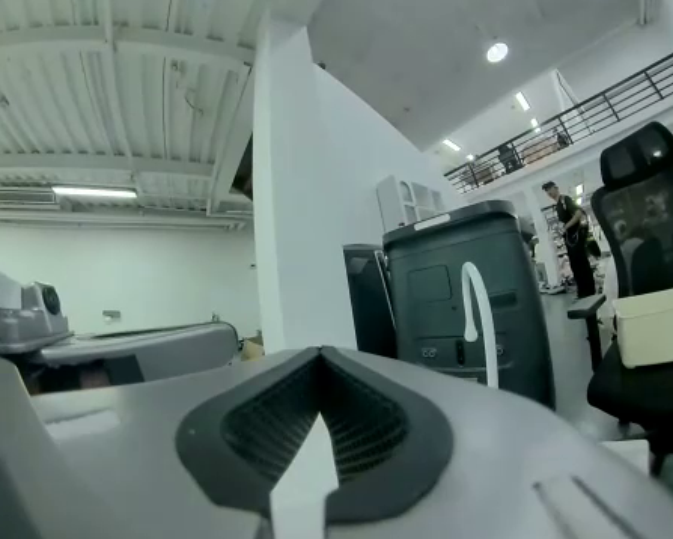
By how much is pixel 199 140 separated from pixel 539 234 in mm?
6119

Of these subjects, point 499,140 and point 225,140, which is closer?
point 225,140

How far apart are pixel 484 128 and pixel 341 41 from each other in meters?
4.219

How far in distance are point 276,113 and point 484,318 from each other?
2.755 feet

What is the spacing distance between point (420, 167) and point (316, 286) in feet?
9.427

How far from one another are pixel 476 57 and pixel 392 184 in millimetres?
4609

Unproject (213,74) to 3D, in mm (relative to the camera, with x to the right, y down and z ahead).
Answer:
(-971, -1495, 1242)

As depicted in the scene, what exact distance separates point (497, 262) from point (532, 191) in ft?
16.727

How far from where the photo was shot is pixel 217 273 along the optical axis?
3.681 metres

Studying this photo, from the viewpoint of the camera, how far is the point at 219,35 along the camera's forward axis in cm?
94.1

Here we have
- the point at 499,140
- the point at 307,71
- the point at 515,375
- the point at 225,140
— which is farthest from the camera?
the point at 499,140

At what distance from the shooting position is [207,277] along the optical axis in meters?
3.582

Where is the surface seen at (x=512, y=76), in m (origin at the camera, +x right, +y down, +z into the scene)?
(4.233, -4.326, 3.385)

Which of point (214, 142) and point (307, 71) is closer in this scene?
point (307, 71)

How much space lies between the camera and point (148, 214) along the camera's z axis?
2.985 m

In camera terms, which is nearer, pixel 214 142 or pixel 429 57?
pixel 214 142

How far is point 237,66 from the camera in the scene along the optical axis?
3.585ft

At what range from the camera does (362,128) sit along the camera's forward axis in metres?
2.320

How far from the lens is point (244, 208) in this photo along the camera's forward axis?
137.64 inches

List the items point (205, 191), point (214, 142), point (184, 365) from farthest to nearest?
point (205, 191) → point (214, 142) → point (184, 365)

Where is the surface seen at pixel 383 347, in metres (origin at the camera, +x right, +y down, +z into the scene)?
(0.235, 0.395, 1.136)

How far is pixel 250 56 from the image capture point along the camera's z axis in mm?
1097

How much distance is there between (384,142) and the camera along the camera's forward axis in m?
2.504
